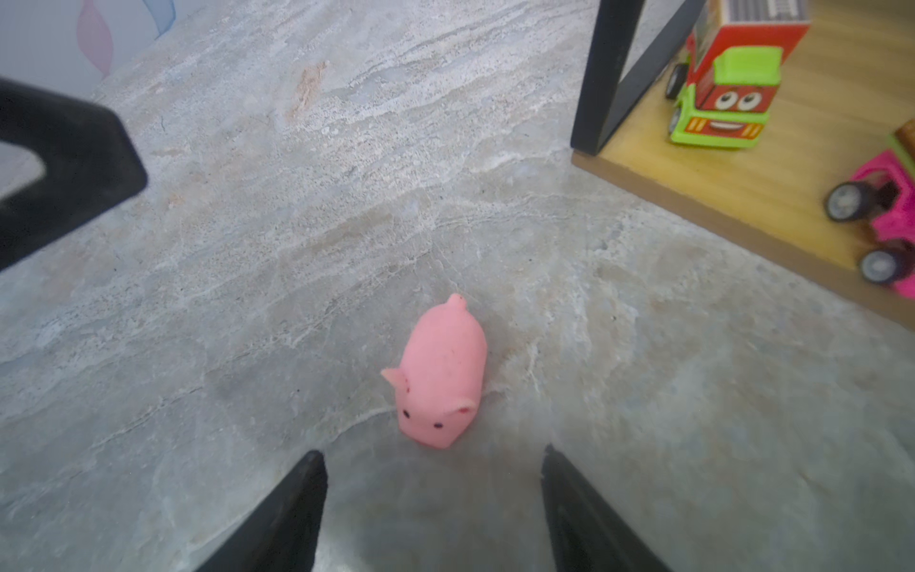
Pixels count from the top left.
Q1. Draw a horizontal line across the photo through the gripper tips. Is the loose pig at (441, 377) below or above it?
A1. above

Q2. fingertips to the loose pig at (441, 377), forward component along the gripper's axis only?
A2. 0.8in

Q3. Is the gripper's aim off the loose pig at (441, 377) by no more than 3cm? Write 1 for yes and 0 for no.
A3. 1

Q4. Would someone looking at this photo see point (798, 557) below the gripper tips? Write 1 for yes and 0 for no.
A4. 1

